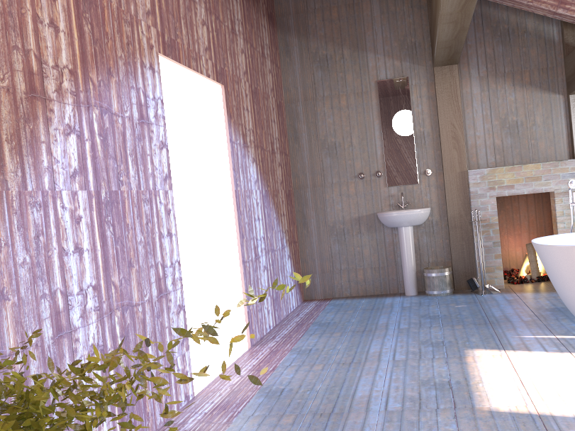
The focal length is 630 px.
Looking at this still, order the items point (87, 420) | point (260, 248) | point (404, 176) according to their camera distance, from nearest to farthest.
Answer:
point (87, 420) < point (260, 248) < point (404, 176)

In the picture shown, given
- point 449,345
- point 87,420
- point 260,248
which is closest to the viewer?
point 87,420

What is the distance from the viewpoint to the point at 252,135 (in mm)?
5808

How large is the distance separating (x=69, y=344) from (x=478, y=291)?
194 inches

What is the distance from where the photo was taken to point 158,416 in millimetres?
3443

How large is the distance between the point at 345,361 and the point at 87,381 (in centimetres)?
360

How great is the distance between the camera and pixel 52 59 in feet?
9.14

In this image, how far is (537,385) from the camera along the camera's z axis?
3.42 m

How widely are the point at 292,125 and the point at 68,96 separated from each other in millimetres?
4557

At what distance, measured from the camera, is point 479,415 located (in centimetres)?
307

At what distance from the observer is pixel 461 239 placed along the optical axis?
685cm

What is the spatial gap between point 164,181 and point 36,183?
126 cm

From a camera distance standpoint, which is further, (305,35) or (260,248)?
(305,35)

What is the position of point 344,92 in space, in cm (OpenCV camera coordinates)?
(65, -140, 714)

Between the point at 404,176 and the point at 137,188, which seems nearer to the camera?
the point at 137,188

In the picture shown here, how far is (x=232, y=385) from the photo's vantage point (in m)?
4.10

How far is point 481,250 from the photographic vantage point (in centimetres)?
654

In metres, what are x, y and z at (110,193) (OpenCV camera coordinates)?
(-0.88, -0.11, 3.17)

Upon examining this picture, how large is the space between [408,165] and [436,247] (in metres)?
0.97

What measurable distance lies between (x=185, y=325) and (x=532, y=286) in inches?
165

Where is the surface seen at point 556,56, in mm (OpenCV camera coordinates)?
(2878, -1705, 6660)

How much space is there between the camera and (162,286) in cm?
365

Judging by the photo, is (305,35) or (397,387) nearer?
(397,387)
